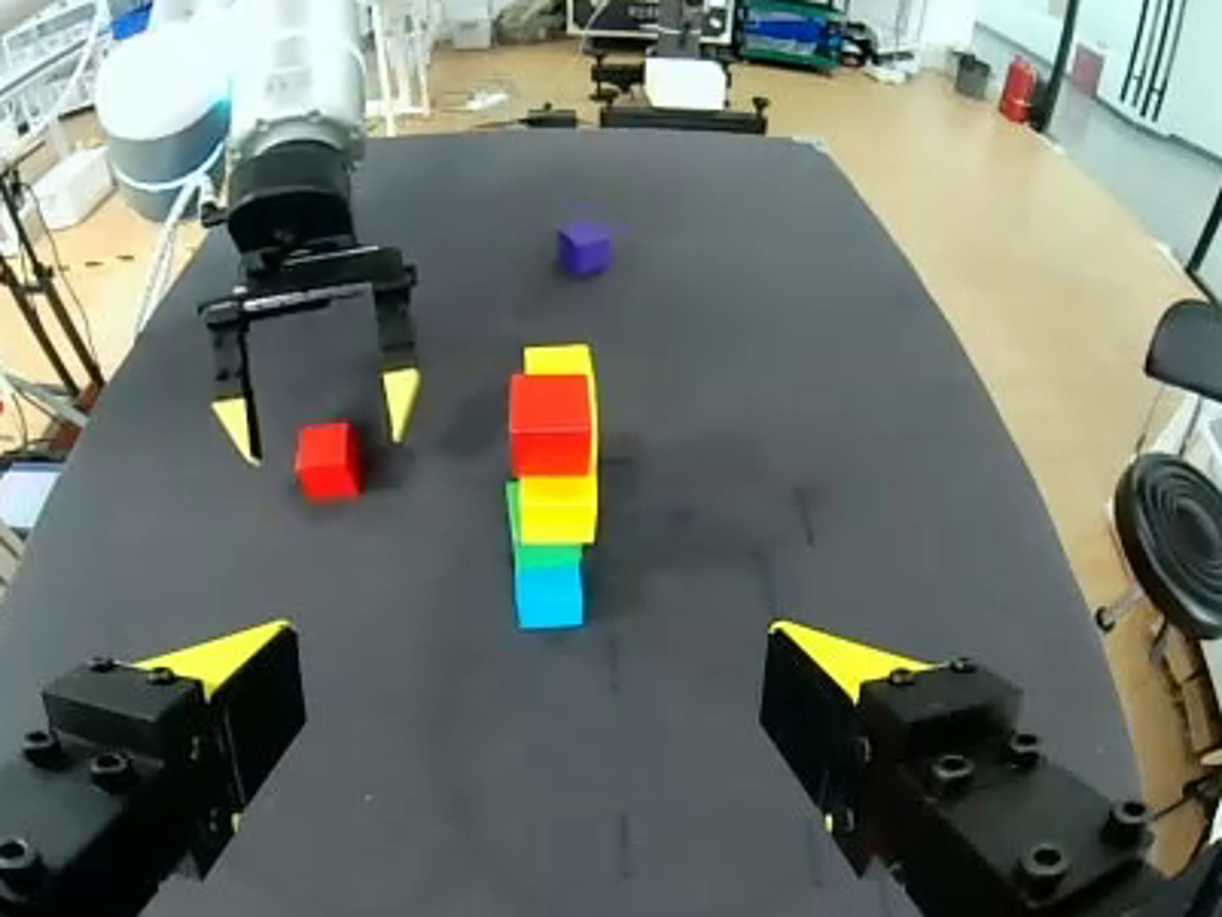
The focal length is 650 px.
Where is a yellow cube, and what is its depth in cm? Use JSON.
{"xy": [553, 504], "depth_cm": 25.4}
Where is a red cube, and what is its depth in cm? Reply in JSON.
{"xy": [547, 400], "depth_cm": 24.3}
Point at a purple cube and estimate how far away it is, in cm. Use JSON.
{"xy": [580, 245], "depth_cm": 48.2}
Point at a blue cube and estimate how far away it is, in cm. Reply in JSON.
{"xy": [547, 589], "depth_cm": 28.9}
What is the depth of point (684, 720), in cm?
26.5
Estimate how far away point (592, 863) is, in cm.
21.9
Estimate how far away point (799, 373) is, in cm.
42.3
